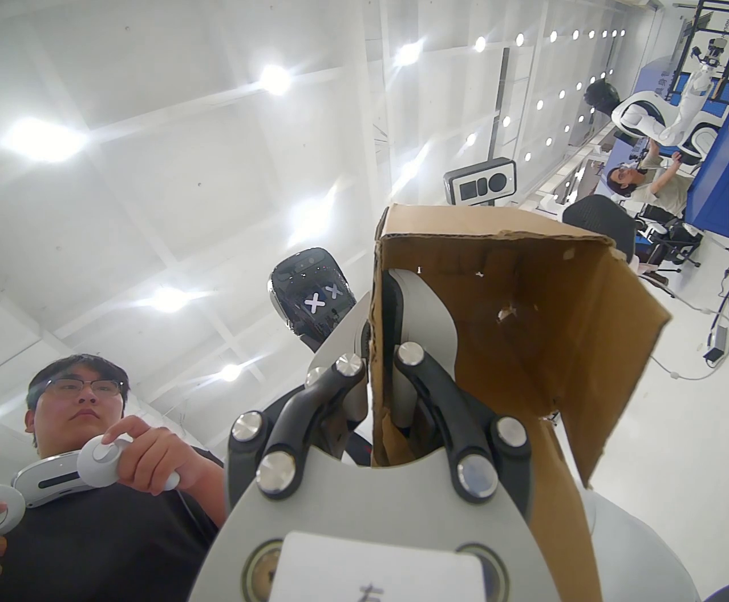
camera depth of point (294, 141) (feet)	11.1
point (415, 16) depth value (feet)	10.8
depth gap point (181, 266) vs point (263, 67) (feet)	1.9
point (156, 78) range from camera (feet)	8.2
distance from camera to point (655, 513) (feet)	4.3
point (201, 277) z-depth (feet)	11.9
